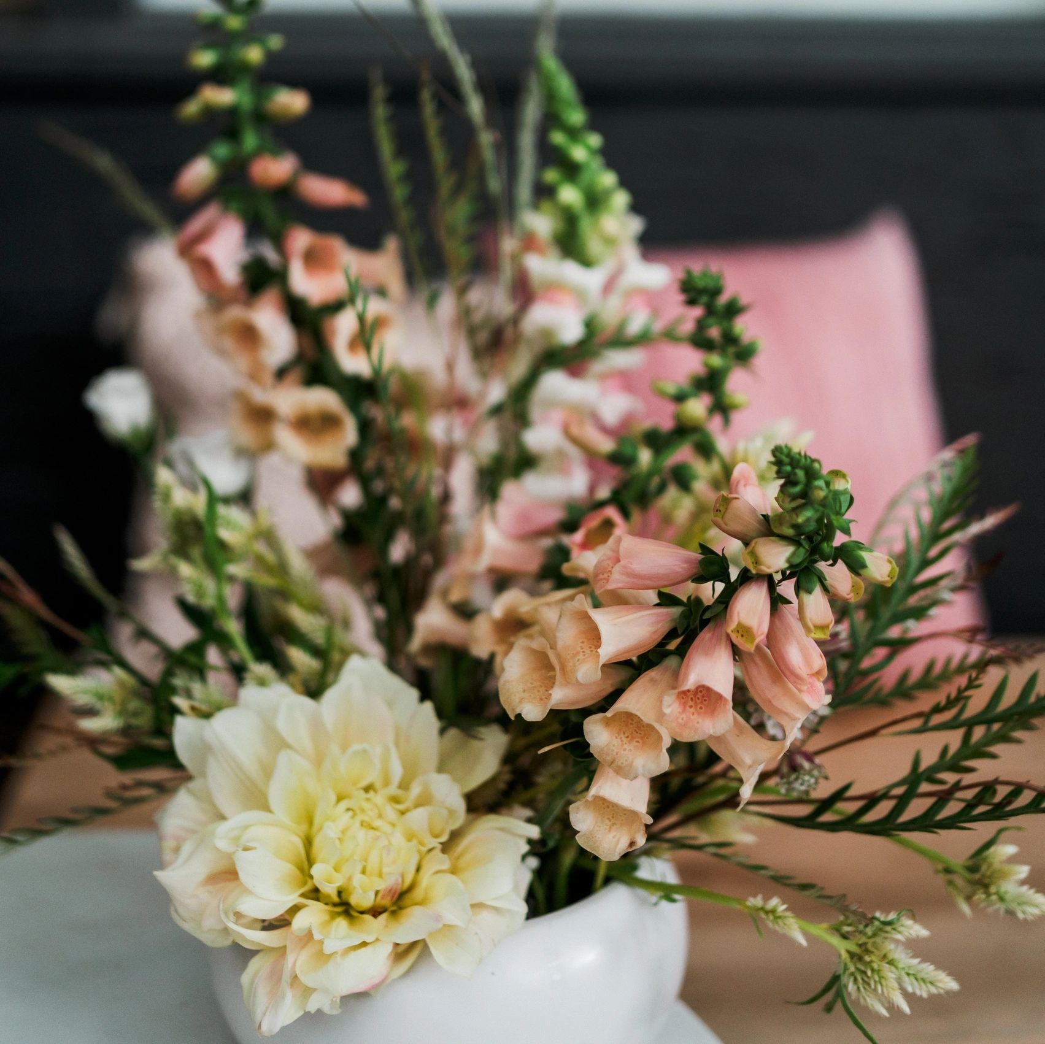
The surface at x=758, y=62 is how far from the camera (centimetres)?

Its depth is about 143.7 cm.

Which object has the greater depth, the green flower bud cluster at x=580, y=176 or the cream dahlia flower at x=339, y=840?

The green flower bud cluster is further.

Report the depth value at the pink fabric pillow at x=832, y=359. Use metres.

About 1.202 m.

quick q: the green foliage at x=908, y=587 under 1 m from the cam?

Yes.

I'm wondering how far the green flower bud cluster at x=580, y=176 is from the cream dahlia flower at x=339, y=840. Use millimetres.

Somewhere around 286 mm.

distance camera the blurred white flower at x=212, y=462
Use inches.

26.9 in, roughly.

